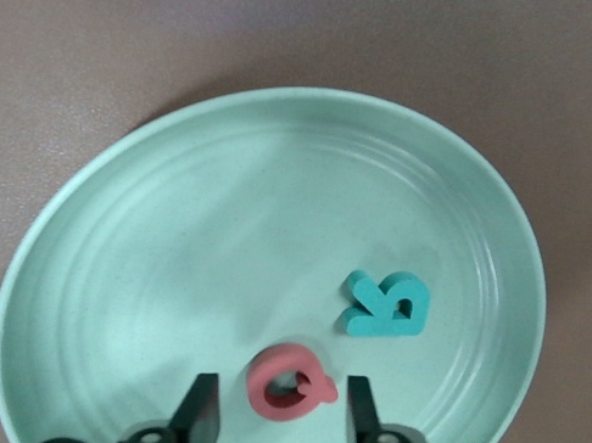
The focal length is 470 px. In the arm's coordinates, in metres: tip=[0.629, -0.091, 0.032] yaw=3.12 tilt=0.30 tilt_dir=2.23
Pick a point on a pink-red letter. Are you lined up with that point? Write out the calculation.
Pink-red letter: at (290, 383)
Spot straight below the gripper: (273, 372)
Gap right in the picture ≈ 0.007 m
Gap up in the picture ≈ -0.011 m
Picture right, in the arm's axes = (cos(yaw), sin(yaw)) = (cos(3.12), sin(3.12)) = (-1.000, 0.022)
Picture up, in the arm's axes = (-sin(yaw), cos(yaw)) = (-0.022, -1.000)
Move = gap right × picture right + gap up × picture up = 0.007 × (-1.000, 0.022) + (-0.011) × (-0.022, -1.000) = (-0.007, 0.011) m
New position = tip + move = (0.629, -0.091) + (-0.007, 0.011) = (0.622, -0.080) m
Distance to move = √((-0.007)² + 0.011²) = 0.013 m
Lined up (within 0.02 m)? 0.013 < 0.02, so yes
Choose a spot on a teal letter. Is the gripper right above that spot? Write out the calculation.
Teal letter: at (383, 304)
Spot straight below the gripper: (273, 372)
Gap right in the picture ≈ 0.045 m
Gap up in the picture ≈ 0.025 m
Picture right, in the arm's axes = (cos(yaw), sin(yaw)) = (cos(3.12), sin(3.12)) = (-1.000, 0.022)
Picture up, in the arm's axes = (-sin(yaw), cos(yaw)) = (-0.022, -1.000)
Move = gap right × picture right + gap up × picture up = 0.045 × (-1.000, 0.022) + 0.025 × (-0.022, -1.000) = (-0.046, -0.024) m
New position = tip + move = (0.629, -0.091) + (-0.046, -0.024) = (0.583, -0.115) m
Distance to move = √((-0.046)² + (-0.024)²) = 0.052 m
Lined up (within 0.02 m)? 0.052 ≥ 0.02, so no
